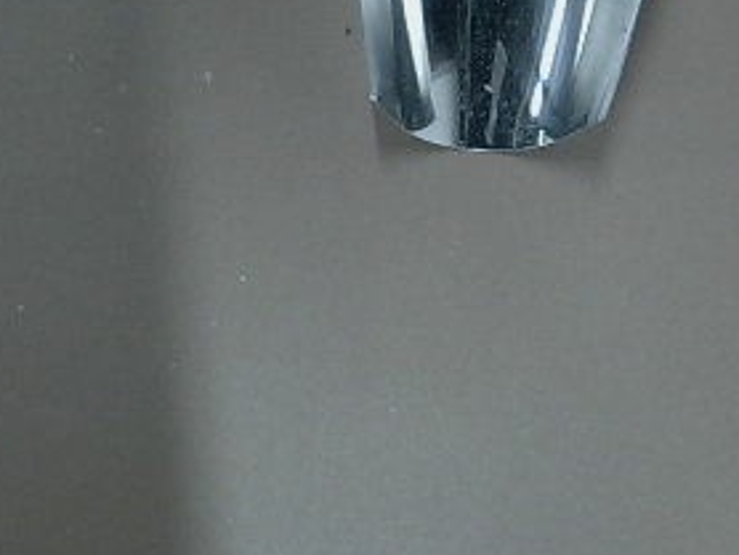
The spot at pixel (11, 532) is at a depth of 39 cm.
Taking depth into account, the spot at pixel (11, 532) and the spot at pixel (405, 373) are 13 cm apart.
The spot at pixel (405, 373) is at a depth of 38 cm.
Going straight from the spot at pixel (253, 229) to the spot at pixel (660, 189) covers 12 cm.
